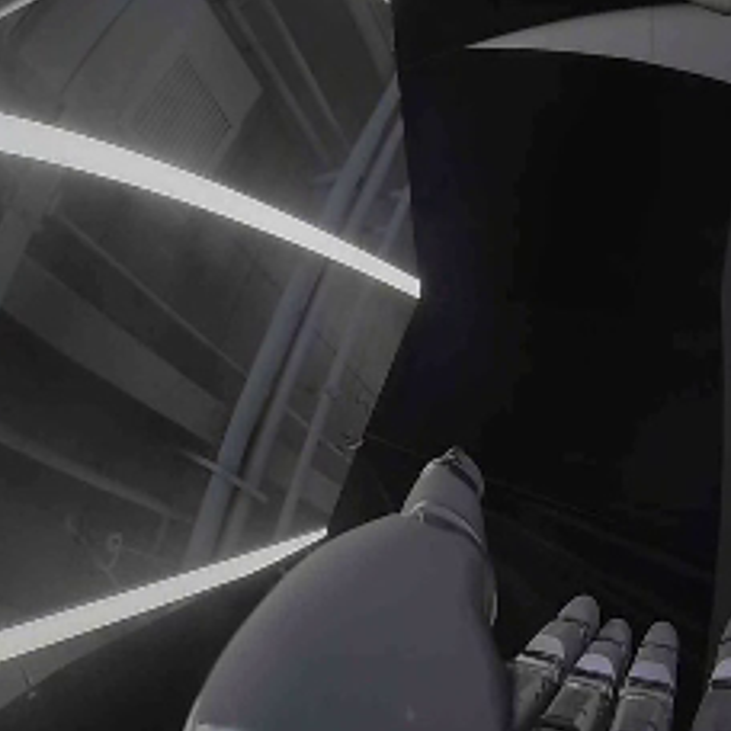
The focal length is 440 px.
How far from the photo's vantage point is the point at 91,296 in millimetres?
2102

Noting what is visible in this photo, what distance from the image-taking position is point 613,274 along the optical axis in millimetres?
1378

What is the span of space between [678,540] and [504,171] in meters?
1.154

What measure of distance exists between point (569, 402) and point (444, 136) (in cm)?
92.5

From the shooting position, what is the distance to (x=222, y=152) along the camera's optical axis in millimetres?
2521

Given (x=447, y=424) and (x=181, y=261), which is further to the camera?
(x=181, y=261)

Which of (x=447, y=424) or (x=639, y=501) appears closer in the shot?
(x=639, y=501)

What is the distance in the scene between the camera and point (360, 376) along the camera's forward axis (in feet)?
11.928

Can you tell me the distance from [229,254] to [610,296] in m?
2.200

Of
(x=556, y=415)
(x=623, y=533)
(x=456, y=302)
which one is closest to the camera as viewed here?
(x=623, y=533)

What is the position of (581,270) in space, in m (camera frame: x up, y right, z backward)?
(0.307, 0.781, -1.467)

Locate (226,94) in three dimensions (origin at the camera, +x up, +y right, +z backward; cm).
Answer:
(132.9, -85.9, -247.3)

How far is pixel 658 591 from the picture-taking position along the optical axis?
0.884m

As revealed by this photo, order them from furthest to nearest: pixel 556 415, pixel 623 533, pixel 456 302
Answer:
pixel 456 302
pixel 556 415
pixel 623 533

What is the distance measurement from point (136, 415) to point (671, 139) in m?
2.659

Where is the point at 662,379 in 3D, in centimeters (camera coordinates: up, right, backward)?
(0.1, 94.6, -118.4)

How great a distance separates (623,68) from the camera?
3.525 ft

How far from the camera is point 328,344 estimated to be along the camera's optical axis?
11.251ft

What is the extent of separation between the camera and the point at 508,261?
166.3 centimetres

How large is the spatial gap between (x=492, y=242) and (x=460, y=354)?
1.274ft

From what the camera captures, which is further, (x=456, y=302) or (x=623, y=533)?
(x=456, y=302)

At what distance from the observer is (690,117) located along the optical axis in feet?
3.277

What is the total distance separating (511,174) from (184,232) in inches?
73.19
